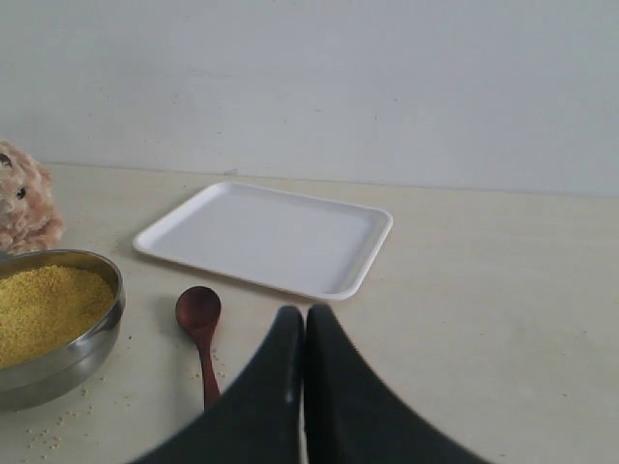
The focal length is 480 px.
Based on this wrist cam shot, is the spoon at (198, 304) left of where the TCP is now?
yes
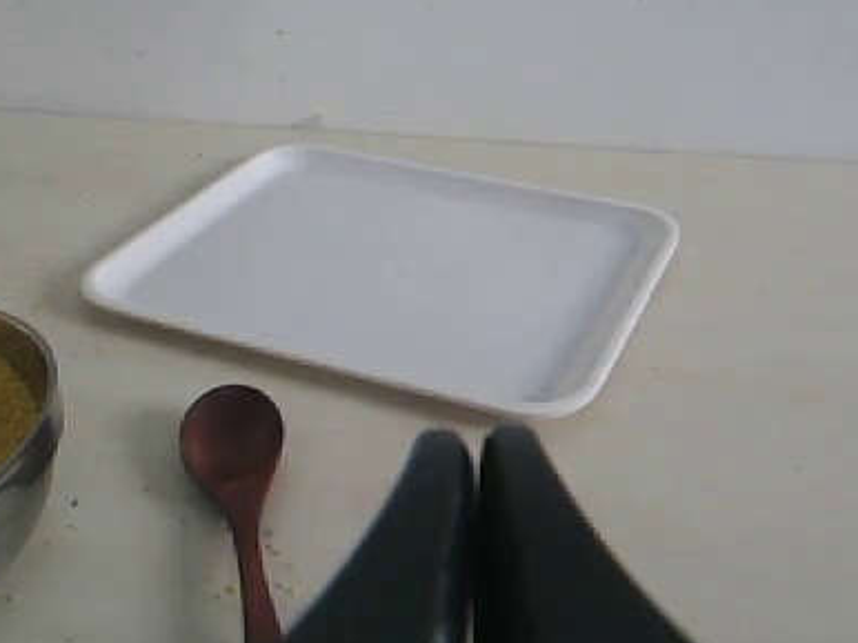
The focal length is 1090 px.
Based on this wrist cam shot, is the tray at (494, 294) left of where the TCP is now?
no
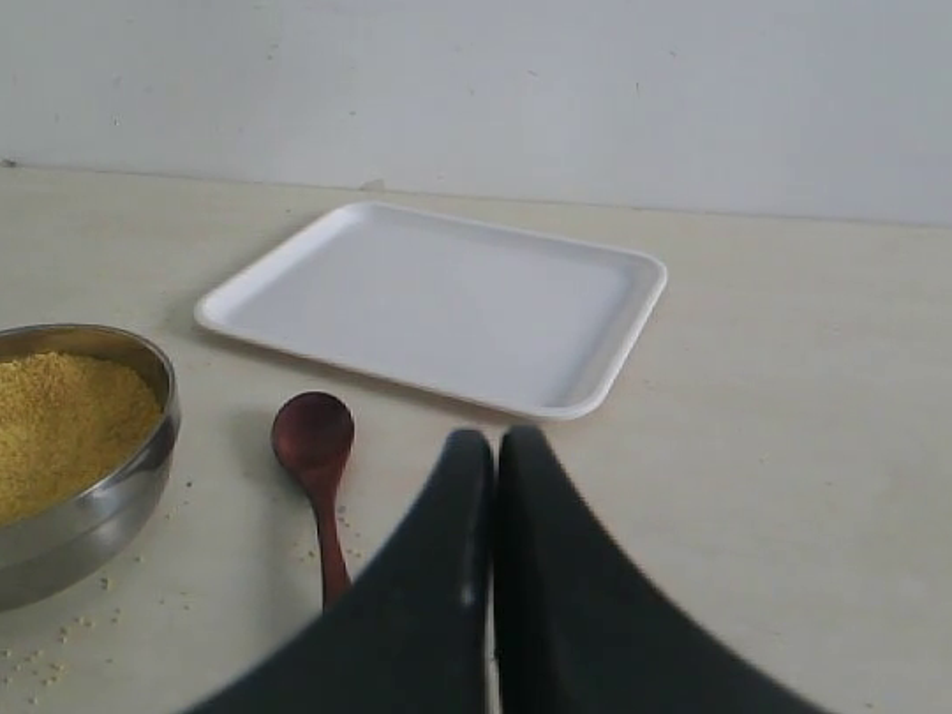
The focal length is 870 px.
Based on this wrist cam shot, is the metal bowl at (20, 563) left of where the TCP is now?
yes
